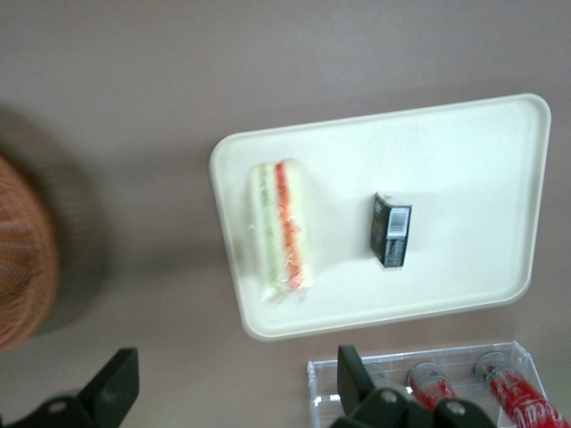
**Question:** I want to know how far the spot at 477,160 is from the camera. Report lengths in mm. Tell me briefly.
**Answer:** 400 millimeters from the camera.

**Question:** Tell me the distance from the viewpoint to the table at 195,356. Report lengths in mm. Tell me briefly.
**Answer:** Roughly 465 millimeters.

